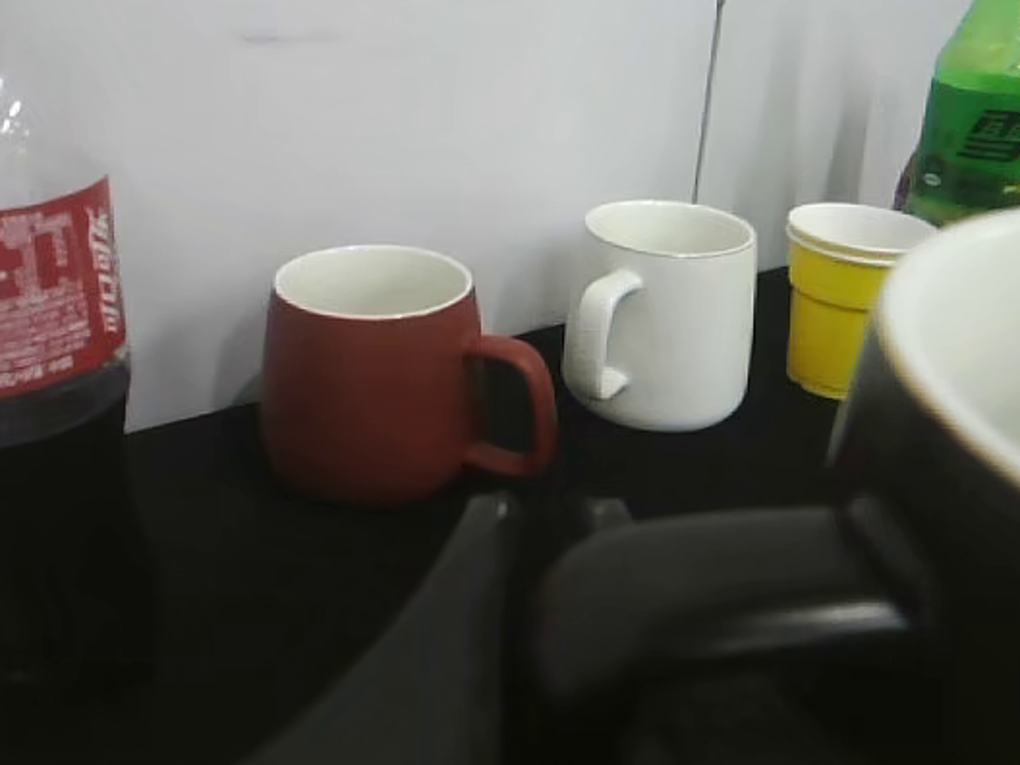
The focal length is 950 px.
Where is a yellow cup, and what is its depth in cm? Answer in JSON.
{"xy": [847, 246], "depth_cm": 44.2}
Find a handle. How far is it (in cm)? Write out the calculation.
Location: (586, 371)
Edges: (592, 399), (610, 274)
Size in pixels = sqrt((610 - 592)^2 + (399 - 274)^2) = 126 px
Physical size ≈ 5.3 cm
Distance = focal length * physical size / size in pixels = 950 * 5.3 / 126 = 40.0 cm
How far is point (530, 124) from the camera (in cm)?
48.1
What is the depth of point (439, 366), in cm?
34.2
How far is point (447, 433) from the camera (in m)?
0.353
